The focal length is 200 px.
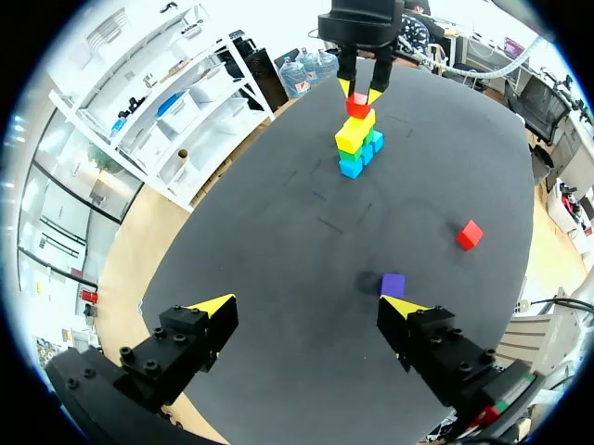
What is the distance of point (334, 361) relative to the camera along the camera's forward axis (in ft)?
0.751

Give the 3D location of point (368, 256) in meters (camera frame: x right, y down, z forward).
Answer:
(0.093, 0.044, 0.277)

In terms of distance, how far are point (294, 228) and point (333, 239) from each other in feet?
0.230

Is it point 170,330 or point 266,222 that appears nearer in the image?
point 170,330

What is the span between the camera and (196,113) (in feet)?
3.533

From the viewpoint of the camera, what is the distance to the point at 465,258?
0.738ft

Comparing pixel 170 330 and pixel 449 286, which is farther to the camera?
pixel 449 286

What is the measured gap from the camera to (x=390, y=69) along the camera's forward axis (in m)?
0.179

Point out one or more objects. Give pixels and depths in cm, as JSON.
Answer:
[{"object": "purple cube", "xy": [394, 285], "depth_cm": 22.3}]

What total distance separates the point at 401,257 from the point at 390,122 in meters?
0.303

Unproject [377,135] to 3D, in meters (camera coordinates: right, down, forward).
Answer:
(0.133, -0.171, 0.321)

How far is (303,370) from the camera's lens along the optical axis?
233 mm

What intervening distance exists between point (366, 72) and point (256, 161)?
1.613ft

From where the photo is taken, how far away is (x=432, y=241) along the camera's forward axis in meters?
0.253

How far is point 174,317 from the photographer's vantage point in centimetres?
6.1

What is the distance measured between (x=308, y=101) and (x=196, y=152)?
155.2 cm

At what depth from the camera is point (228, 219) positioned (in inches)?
15.11

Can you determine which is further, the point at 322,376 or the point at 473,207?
the point at 473,207
